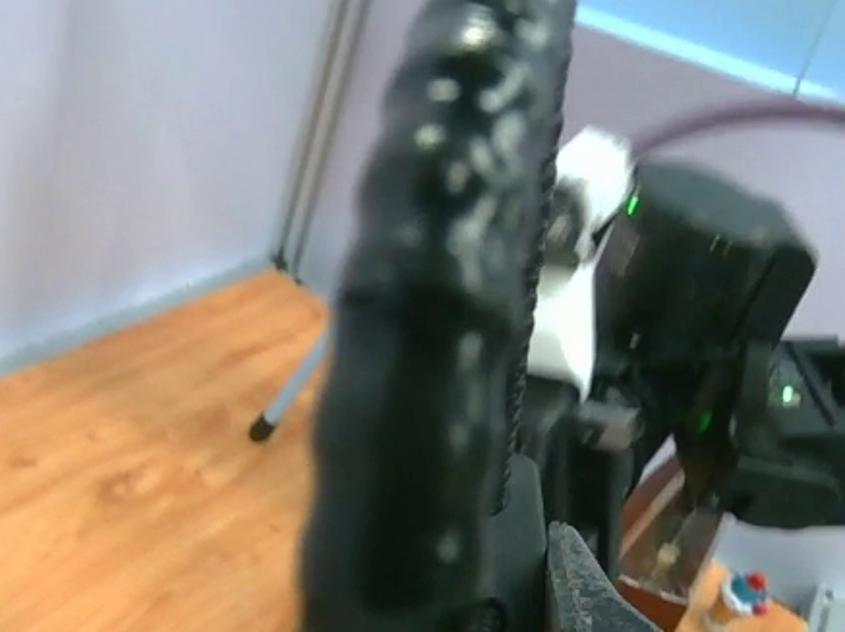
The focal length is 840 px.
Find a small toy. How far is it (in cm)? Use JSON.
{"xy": [741, 598], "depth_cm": 75.7}
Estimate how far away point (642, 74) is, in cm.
75.0
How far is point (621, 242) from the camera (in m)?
0.295
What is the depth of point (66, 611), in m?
0.564
